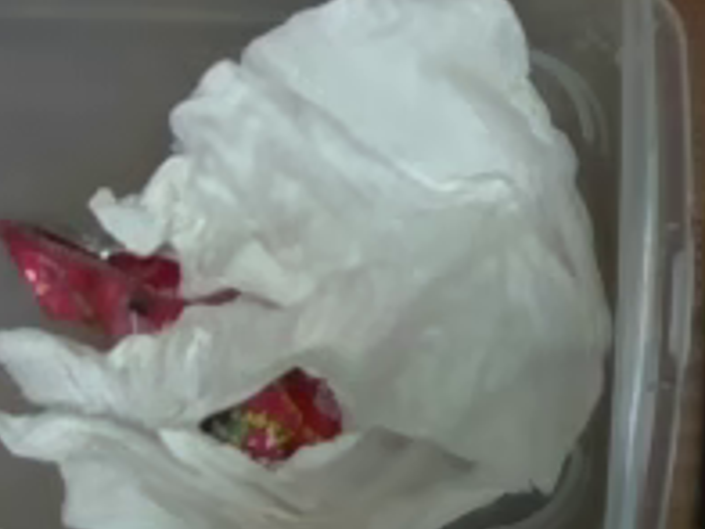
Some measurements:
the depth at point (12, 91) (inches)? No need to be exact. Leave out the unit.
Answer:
16
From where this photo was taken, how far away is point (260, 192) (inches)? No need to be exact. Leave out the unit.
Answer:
14
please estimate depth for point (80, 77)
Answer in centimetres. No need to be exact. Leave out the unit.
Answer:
40
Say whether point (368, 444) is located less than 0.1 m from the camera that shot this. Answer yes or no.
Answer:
no
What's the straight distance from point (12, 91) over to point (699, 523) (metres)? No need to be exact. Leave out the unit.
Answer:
0.25
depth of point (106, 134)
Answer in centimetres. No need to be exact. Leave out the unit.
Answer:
39
